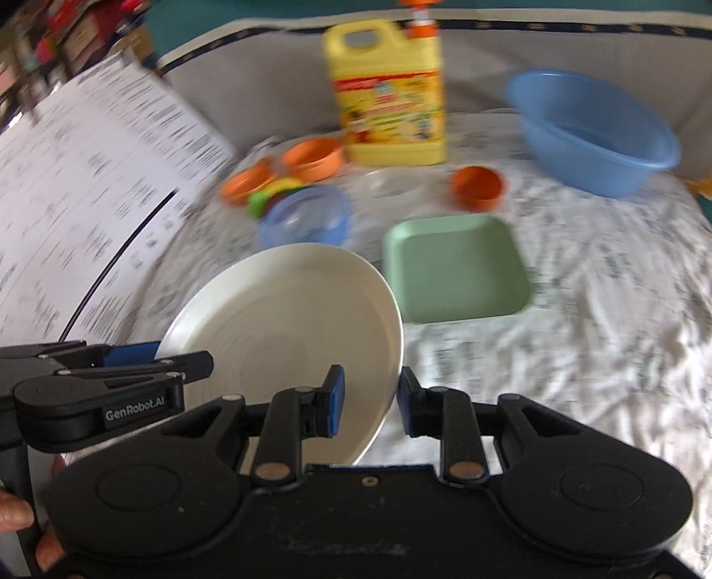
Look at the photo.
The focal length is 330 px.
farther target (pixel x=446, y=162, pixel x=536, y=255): pixel x=446, y=162
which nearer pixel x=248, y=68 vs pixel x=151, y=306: pixel x=151, y=306
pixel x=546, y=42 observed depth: 36 centimeters
